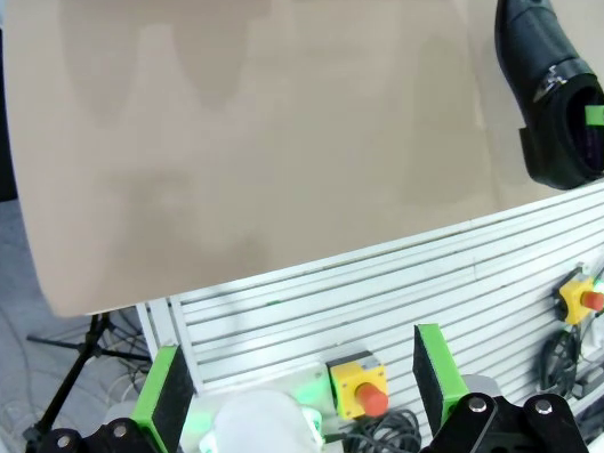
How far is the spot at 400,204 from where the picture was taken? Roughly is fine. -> 46 cm
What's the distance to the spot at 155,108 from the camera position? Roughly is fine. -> 38 cm
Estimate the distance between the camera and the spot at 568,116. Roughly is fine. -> 38 cm
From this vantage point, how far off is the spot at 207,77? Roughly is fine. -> 39 cm
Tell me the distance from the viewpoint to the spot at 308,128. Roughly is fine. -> 42 cm
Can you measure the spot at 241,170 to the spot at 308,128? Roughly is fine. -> 8 cm
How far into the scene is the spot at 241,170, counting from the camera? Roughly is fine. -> 41 cm
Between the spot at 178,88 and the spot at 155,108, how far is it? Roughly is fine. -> 3 cm
